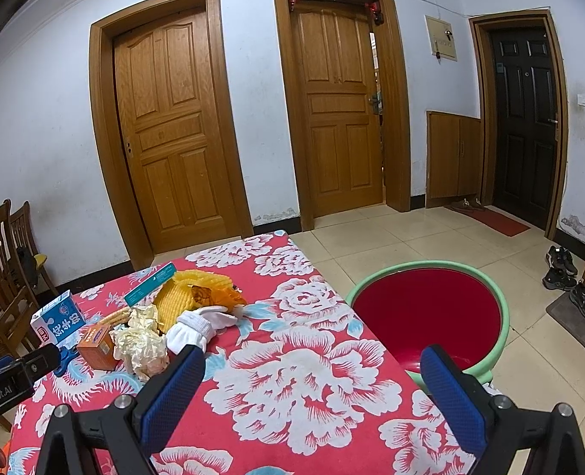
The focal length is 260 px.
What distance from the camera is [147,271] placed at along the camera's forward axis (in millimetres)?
503

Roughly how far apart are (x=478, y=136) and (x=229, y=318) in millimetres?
2704

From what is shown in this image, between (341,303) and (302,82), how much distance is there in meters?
1.931

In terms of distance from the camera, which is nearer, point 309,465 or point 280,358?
point 309,465

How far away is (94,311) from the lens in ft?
1.275

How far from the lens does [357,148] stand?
2.121 meters

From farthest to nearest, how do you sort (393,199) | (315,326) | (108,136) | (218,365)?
(393,199) → (108,136) → (315,326) → (218,365)

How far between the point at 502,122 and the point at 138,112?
124.66 inches

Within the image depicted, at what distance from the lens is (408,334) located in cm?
45.6

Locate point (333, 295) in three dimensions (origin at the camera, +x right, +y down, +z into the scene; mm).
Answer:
(54, 75, 336)

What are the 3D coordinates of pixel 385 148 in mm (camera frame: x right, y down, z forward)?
(808, -810, 2136)

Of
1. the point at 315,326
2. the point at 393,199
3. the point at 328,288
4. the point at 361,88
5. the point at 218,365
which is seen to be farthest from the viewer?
the point at 393,199

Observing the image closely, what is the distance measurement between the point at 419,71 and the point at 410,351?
216.7 centimetres

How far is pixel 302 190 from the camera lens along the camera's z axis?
1.876 meters

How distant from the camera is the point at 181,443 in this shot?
0.164 m

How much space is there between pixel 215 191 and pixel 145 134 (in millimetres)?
751

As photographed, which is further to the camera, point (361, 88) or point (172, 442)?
point (361, 88)

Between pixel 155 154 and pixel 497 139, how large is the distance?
3.063 m

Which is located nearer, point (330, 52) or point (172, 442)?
point (172, 442)

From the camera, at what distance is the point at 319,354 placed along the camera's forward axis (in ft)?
0.810

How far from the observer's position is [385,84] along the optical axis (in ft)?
5.989

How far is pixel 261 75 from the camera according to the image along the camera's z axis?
4.903 ft

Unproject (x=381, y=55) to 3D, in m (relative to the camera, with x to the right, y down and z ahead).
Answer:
(0.694, -1.566, 1.720)
